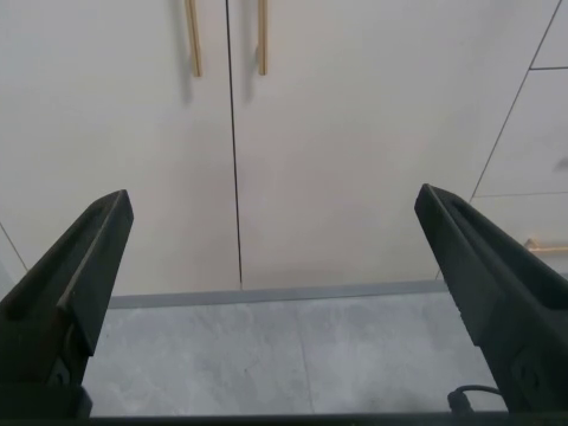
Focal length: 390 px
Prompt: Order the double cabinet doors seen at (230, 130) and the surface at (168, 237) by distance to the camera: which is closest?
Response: Should be the double cabinet doors seen at (230, 130).

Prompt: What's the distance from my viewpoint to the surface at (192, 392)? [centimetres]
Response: Approximately 76.0 cm.

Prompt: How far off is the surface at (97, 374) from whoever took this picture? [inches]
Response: Estimated at 30.1 in.

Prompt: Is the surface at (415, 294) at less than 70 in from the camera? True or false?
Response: True.

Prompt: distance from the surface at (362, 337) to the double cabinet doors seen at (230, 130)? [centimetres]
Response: Roughly 56.8 cm.

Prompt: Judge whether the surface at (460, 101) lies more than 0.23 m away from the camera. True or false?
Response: True.

